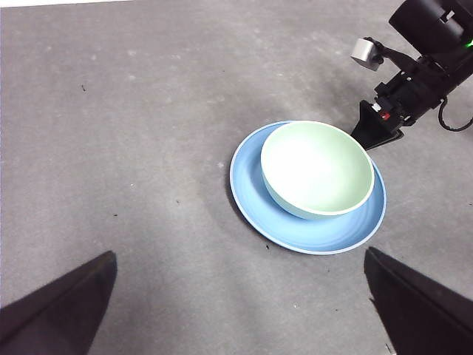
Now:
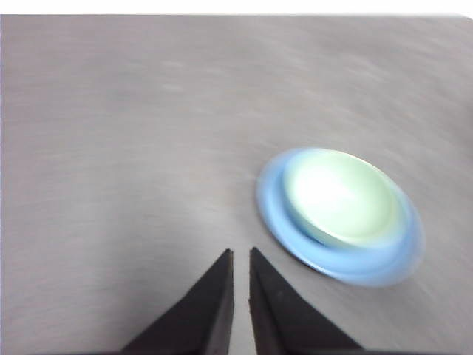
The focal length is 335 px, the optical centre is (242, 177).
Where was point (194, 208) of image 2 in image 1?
[162, 202]
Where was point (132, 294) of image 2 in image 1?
hidden
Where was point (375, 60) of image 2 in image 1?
[343, 36]
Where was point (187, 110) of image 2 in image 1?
[150, 100]
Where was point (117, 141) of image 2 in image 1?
[76, 138]
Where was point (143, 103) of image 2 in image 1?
[102, 96]
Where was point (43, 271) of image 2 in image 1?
[4, 282]
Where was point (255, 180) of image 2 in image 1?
[225, 168]
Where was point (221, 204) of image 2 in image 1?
[191, 195]
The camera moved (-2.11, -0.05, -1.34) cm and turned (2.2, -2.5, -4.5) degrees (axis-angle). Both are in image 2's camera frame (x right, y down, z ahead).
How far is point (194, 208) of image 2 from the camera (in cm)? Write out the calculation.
Same point in image 1: (162, 202)
Lens distortion: small
Corrected for the turn = (162, 202) rotated by (-2.2, 2.5, 4.5) degrees = (175, 209)
Disparity in x = 175 - 194 = -19 px
Pixels from centre = 175 - 242 = -67 px
Depth = (focal length · move right - pixels from centre · move ahead) / disparity = (335 · (-2.11) - (-67) · (-1.34)) / (-19) = (-706.85 - 89.78) / (-19) = -796.63 / (-19) = 41.9 cm
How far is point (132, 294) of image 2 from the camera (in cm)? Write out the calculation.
Same point in image 1: hidden, so can't triangulate
Estimated depth ≈ 34.6 cm
